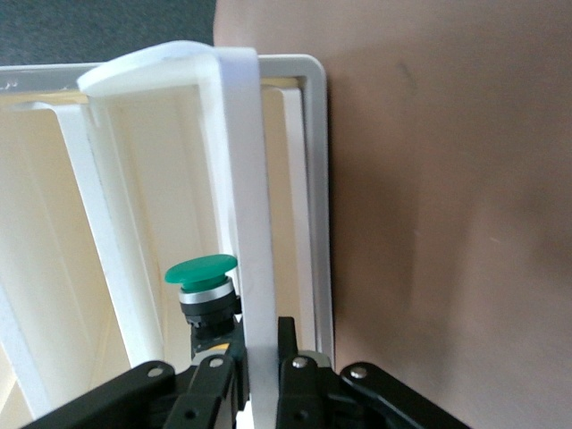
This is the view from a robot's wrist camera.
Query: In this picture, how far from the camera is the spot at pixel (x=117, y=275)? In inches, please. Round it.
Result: 9
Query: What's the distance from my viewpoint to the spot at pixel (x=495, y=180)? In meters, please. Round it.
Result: 0.13
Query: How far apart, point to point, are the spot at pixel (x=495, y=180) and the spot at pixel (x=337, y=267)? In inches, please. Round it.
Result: 6
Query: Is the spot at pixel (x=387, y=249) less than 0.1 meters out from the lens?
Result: nope
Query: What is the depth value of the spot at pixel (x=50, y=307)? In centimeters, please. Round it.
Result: 26
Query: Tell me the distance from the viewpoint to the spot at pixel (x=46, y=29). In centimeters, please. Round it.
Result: 83
